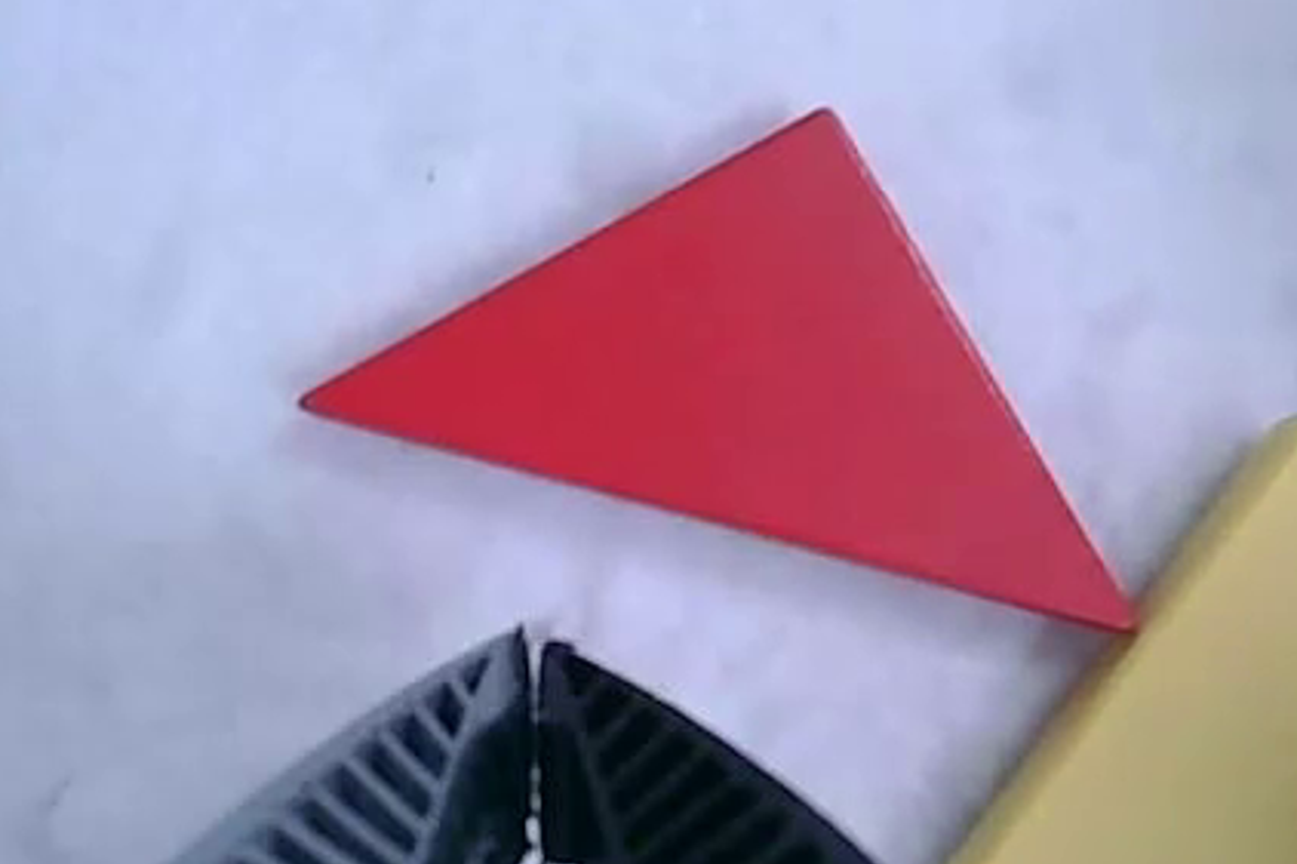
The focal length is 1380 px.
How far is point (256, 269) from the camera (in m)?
0.16
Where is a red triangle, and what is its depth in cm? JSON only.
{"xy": [751, 379], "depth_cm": 15.3}
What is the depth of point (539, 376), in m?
0.15
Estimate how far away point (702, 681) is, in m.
0.16
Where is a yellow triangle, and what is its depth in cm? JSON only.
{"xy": [1197, 840], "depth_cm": 14.8}
